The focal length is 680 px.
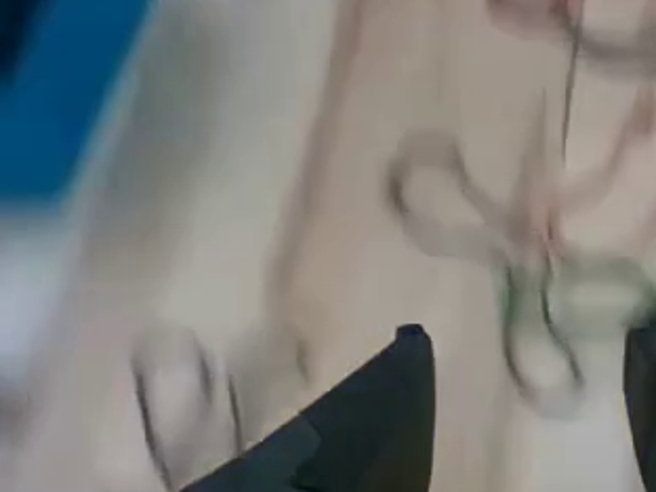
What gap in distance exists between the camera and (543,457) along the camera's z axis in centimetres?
27.8

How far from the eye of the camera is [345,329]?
1.044ft

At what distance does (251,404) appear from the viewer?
1.034 ft

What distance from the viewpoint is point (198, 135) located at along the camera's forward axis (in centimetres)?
37.5

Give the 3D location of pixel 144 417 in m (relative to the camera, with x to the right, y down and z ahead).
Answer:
(-0.078, 0.076, 0.324)

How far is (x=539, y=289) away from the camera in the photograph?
0.998 feet

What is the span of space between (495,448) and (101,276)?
0.20 m

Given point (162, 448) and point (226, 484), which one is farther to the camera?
point (162, 448)

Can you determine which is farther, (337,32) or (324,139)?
(337,32)

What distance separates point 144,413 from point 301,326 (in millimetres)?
78

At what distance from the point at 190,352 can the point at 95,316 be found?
0.05 meters

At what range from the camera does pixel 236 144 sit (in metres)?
0.37

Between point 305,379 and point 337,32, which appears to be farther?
point 337,32

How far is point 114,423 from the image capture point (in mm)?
326

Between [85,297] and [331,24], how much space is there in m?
0.19

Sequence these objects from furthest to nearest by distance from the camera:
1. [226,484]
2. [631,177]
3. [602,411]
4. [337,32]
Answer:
[337,32]
[631,177]
[602,411]
[226,484]

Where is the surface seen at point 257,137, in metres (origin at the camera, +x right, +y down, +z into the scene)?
(-0.034, -0.056, 0.367)

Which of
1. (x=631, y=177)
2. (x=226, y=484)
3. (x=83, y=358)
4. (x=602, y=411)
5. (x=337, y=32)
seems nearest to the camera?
(x=226, y=484)

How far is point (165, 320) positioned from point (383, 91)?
0.516 ft

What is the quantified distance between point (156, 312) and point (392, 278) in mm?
111

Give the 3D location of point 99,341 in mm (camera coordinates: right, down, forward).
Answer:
(-102, 44, 343)

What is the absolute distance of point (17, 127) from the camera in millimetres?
333

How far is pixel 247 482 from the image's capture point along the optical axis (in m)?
0.06
